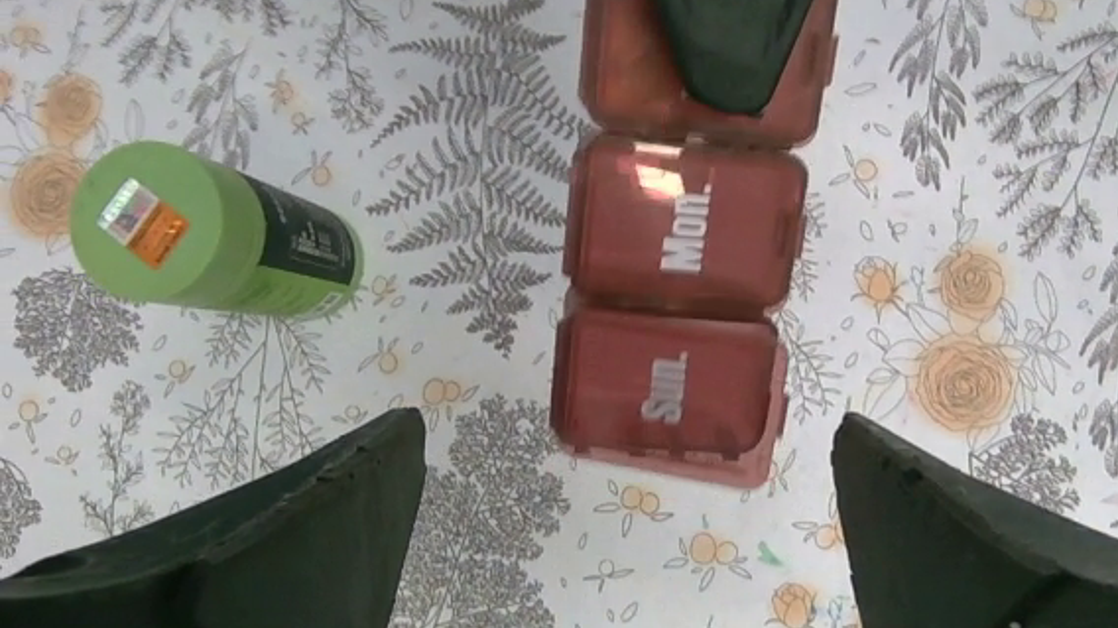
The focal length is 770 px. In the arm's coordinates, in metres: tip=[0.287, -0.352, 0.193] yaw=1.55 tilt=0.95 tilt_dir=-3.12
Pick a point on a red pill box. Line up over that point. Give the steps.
Red pill box: pixel (654, 392)
Where the gripper would land: (622, 431)
Error right in the image ≈ 0.007 m
Error up in the image ≈ 0.008 m
Image right, in the arm's axes = (cos(yaw), sin(yaw)) = (cos(1.55), sin(1.55)) = (0.021, 1.000)
Image up, in the arm's axes = (-sin(yaw), cos(yaw)) = (-1.000, 0.021)
Move = error right × image right + error up × image up = 0.007 × (0.021, 1.000) + 0.008 × (-1.000, 0.021) = (-0.008, 0.007) m
New position = tip + move = (0.287, -0.352) + (-0.008, 0.007) = (0.279, -0.345) m
Length of the move = √((-0.008)² + 0.007²) = 0.011 m
Lined up already (within 0.02 m)? 0.011 < 0.02, so yes
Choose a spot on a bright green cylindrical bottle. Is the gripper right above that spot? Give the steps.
Bright green cylindrical bottle: pixel (172, 227)
Where the gripper would land: (622, 431)
Error right in the image ≈ -0.143 m
Error up in the image ≈ 0.057 m
Image right, in the arm's axes = (cos(yaw), sin(yaw)) = (cos(1.55), sin(1.55)) = (0.021, 1.000)
Image up, in the arm's axes = (-sin(yaw), cos(yaw)) = (-1.000, 0.021)
Move = error right × image right + error up × image up = -0.143 × (0.021, 1.000) + 0.057 × (-1.000, 0.021) = (-0.060, -0.142) m
New position = tip + move = (0.287, -0.352) + (-0.060, -0.142) = (0.227, -0.494) m
Length of the move = √((-0.060)² + (-0.142)²) = 0.154 m
Lined up (within 0.02 m)? 0.154 ≥ 0.02, so no
